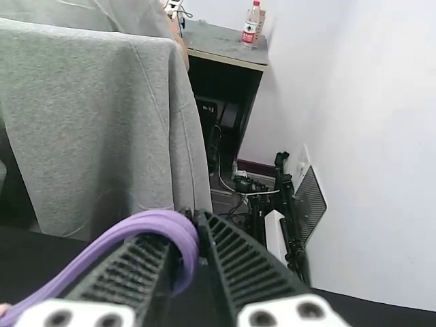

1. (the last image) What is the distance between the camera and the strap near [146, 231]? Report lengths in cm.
11.4 centimeters
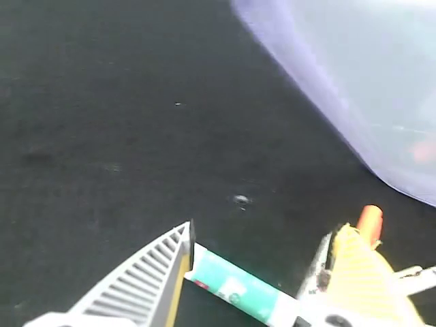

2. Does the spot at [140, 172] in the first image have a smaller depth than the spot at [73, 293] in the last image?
no
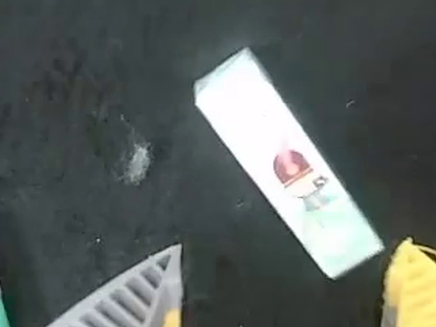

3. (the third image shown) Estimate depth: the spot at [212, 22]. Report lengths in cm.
19.7 centimeters
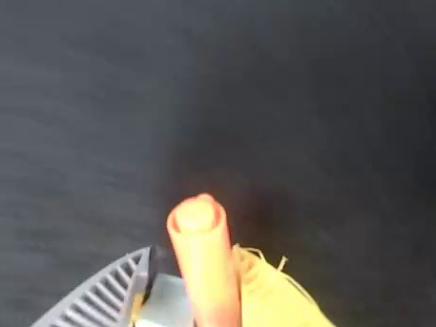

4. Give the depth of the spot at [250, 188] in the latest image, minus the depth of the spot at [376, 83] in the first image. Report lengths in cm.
-77.2 centimeters
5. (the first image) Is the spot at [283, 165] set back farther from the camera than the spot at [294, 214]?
yes
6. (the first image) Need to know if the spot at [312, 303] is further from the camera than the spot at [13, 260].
no
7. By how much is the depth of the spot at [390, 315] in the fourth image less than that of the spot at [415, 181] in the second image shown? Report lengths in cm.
9.7 centimeters
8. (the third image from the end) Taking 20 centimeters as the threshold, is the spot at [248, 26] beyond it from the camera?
yes
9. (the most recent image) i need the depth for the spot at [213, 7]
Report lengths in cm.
12.6 centimeters
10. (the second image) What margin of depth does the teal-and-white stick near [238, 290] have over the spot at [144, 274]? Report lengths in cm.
9.8 centimeters
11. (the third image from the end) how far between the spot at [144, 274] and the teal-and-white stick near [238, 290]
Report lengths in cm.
11.4 centimeters
